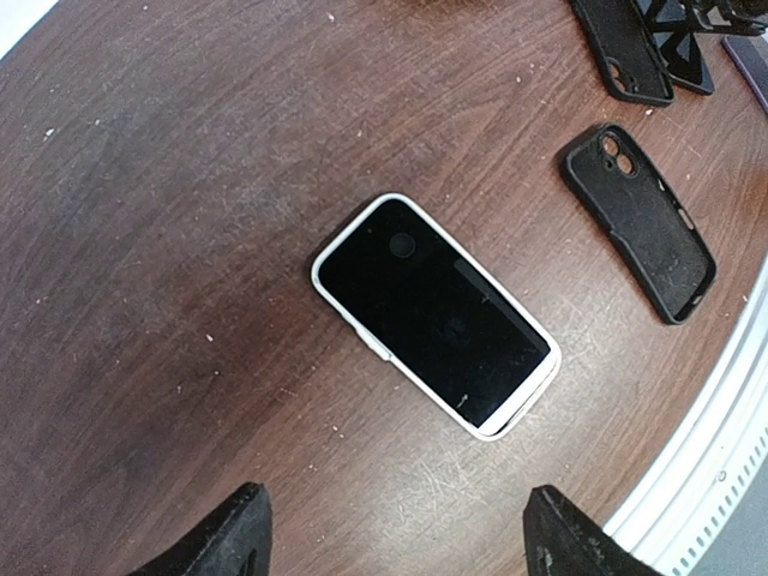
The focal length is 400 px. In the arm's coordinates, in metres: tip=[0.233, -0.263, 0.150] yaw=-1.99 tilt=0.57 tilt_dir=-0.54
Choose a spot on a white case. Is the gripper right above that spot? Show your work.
White case: at (438, 315)
Where the gripper would land: (380, 422)
Offset right in the picture ~ 0.032 m
Offset up in the picture ~ 0.063 m
Picture right, in the arm's axes = (cos(yaw), sin(yaw)) = (cos(-1.99), sin(-1.99)) = (-0.407, -0.913)
Picture up, in the arm's axes = (-sin(yaw), cos(yaw)) = (0.913, -0.407)
Move = offset right * picture right + offset up * picture up = 0.032 * (-0.407, -0.913) + 0.063 * (0.913, -0.407) = (0.044, -0.055) m
New position = tip + move = (0.233, -0.263) + (0.044, -0.055) = (0.277, -0.318) m
Length of the move = sqrt(0.044**2 + (-0.055)**2) = 0.070 m
Lined up (within 0.02 m)? 0.070 >= 0.02, so no
